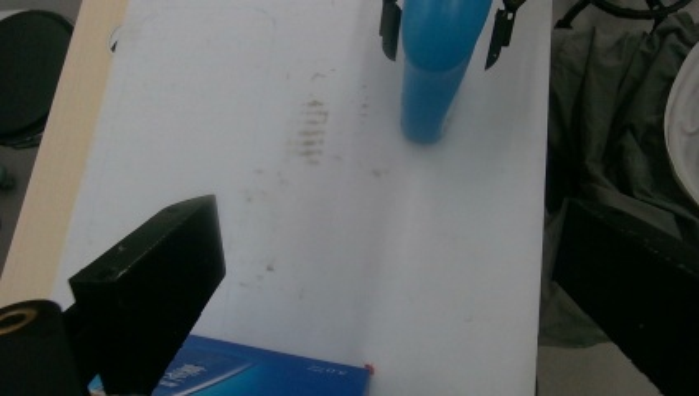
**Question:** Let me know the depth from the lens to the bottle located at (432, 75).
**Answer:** The distance between the lens and the bottle located at (432, 75) is 9.1 in.

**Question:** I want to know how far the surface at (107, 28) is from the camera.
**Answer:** Along the camera's viewing axis, the surface at (107, 28) is 18.3 in out.

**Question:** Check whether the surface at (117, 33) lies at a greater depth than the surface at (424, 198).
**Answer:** yes

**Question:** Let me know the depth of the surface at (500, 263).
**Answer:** The distance from the camera to the surface at (500, 263) comes out to 13.0 in.

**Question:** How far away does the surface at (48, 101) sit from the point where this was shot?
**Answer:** The distance from the camera to the surface at (48, 101) comes out to 28.9 in.

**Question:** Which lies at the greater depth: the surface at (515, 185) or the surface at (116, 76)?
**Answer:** Between the surface at (116, 76) and the surface at (515, 185), the one that lies farther from the camera is the surface at (116, 76).

